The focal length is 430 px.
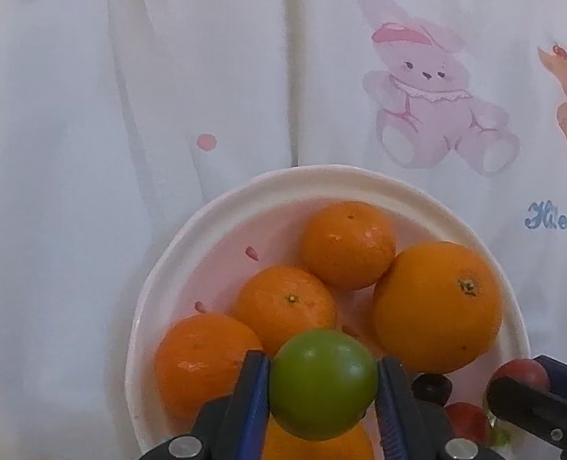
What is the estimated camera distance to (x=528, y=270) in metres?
0.231

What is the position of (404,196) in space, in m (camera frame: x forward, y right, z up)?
(0.217, 0.062, 0.018)

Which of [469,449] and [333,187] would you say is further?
[333,187]

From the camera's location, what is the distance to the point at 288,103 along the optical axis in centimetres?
23.9

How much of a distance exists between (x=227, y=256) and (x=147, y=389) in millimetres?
69

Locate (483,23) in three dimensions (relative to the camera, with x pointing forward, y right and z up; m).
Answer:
(0.309, 0.165, 0.180)

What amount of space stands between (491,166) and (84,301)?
0.807 ft

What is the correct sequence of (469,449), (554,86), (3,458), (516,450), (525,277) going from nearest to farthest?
(469,449)
(3,458)
(516,450)
(525,277)
(554,86)

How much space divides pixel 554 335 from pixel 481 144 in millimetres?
133

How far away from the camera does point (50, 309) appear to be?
0.538 ft

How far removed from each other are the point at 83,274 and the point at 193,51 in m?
0.140

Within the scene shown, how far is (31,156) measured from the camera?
0.180 meters

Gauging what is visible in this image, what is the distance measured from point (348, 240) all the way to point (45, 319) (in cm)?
13.7

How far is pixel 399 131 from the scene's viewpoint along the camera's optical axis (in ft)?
0.822

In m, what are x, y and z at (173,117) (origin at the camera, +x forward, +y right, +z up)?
(0.218, -0.058, 0.060)

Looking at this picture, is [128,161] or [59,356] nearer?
[59,356]

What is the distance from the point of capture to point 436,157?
0.250 m

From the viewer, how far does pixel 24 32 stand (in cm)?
18.9

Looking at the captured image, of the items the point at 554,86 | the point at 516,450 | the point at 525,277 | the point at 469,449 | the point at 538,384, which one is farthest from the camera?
the point at 554,86

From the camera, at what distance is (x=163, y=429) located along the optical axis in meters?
0.151

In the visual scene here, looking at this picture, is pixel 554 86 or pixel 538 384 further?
pixel 554 86

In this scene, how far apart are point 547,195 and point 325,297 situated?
0.184 metres

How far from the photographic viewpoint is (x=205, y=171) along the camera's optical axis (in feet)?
0.699
